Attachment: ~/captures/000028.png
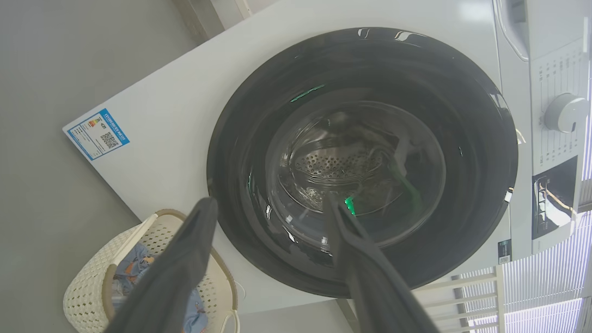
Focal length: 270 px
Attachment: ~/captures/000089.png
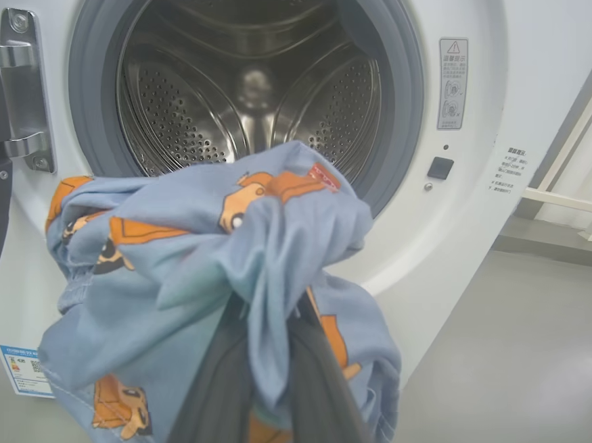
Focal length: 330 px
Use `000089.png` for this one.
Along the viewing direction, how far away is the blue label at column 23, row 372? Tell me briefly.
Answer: Roughly 427 mm.
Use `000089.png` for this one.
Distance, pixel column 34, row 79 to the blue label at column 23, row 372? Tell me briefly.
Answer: roughly 403 mm
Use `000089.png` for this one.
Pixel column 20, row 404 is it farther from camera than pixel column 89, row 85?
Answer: Yes
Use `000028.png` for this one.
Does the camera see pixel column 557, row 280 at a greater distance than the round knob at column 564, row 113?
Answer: Yes
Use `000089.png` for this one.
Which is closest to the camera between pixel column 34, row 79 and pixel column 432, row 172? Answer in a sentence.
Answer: Pixel column 34, row 79 is the nearer one.
